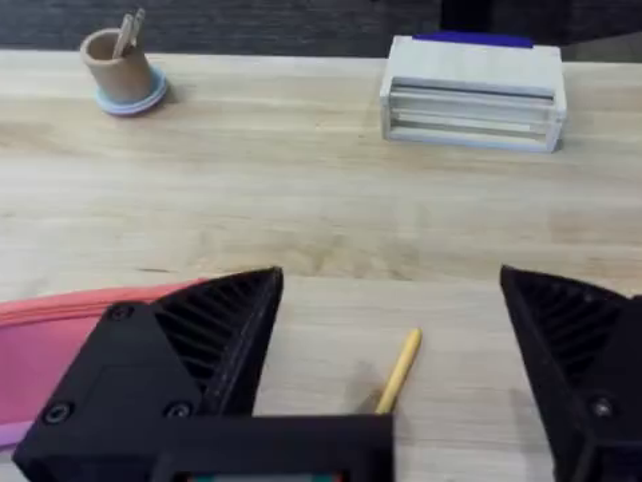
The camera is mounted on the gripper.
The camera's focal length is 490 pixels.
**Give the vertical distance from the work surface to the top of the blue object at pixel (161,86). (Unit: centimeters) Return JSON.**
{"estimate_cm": 2.0}

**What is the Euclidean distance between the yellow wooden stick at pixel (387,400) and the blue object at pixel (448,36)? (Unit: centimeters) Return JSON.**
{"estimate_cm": 39.9}

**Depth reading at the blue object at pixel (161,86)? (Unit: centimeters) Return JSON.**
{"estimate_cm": 56.8}

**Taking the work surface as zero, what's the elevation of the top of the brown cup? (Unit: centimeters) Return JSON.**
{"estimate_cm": 6.8}

